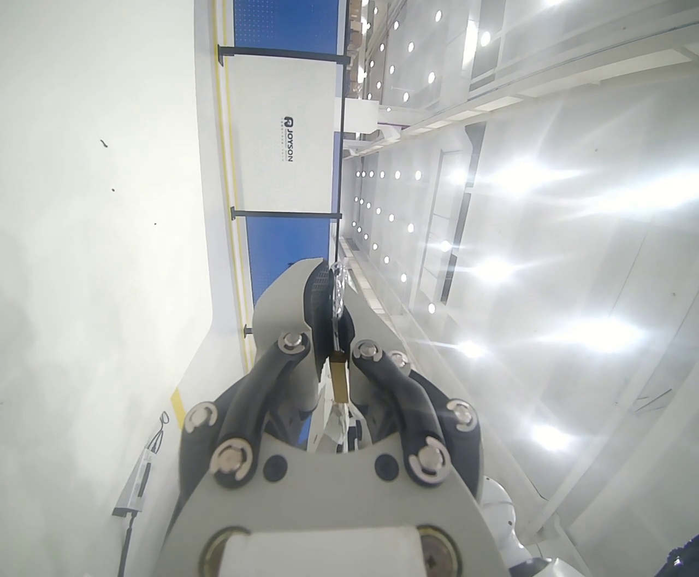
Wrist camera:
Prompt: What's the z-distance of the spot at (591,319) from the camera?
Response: 329.7 centimetres.

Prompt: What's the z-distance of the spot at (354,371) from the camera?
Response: 9.0 centimetres.

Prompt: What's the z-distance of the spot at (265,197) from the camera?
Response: 278.9 centimetres.

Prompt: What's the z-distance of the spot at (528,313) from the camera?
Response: 391.6 centimetres.

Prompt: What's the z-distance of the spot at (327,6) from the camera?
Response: 207.5 centimetres.

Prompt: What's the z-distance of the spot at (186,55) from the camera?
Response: 33.5 centimetres.

